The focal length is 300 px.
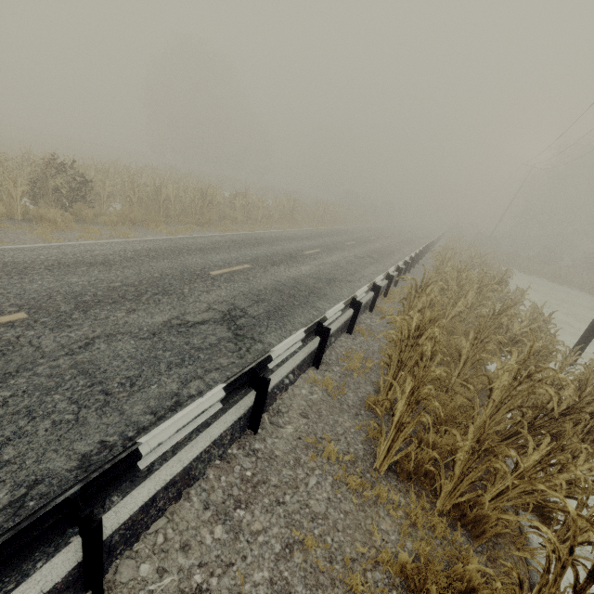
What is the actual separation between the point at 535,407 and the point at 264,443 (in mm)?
4133

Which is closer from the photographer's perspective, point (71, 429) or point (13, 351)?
point (71, 429)

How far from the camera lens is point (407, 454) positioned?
3.92 m

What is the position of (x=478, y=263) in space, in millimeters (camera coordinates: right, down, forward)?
(11026, -2058, 18047)

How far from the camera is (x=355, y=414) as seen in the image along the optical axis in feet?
15.6

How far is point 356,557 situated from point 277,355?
7.63 feet

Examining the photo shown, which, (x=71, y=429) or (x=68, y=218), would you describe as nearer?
(x=71, y=429)

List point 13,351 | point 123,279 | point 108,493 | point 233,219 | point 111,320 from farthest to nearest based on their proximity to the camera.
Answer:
point 233,219
point 123,279
point 111,320
point 13,351
point 108,493

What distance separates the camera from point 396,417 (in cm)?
349

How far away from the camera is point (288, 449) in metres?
3.84

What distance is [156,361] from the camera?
4.44 meters

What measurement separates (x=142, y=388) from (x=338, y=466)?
2720 mm

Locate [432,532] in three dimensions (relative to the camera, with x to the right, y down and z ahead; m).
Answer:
(1.51, 2.61, 3.29)

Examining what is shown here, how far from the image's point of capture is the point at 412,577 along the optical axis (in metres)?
2.77

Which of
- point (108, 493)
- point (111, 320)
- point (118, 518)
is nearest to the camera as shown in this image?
point (108, 493)

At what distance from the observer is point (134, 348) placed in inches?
180

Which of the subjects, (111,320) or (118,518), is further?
(111,320)

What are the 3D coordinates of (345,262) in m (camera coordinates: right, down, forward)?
(2.23, -1.59, 13.60)

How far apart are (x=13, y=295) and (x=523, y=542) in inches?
322

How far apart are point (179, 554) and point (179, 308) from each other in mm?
4194

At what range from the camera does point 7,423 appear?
9.97 ft
